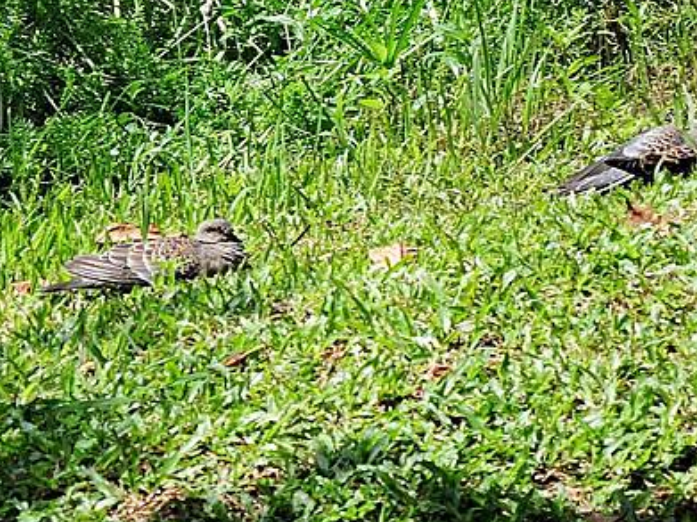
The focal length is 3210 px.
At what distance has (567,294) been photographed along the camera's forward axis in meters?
10.3

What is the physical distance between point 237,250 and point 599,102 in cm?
294

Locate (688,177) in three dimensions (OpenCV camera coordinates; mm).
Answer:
(1294, -319, 12231)

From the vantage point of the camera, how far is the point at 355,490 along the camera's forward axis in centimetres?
839

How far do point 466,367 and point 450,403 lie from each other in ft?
1.18

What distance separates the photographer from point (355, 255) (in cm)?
1144

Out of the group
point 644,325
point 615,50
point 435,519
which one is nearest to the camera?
point 435,519

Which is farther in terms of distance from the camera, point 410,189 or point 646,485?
point 410,189

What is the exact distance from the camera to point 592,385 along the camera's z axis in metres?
9.22

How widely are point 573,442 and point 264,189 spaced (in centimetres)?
454

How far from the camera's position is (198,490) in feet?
28.0

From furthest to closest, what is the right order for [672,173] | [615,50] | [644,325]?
[615,50], [672,173], [644,325]

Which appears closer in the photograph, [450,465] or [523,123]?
[450,465]

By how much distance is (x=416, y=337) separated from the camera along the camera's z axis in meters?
9.86

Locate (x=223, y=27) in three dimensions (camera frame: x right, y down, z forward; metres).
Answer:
(-0.61, -1.14, 15.68)

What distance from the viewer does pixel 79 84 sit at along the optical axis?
14.7m

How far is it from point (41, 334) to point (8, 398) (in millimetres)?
1104

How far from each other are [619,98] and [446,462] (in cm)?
578

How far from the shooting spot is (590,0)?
14945mm

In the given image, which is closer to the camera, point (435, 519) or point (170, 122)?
point (435, 519)

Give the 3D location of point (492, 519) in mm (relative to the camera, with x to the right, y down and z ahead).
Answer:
(365, 654, 8140)

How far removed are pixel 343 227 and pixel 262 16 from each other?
11.1 ft

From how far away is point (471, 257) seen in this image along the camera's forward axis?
36.1 ft
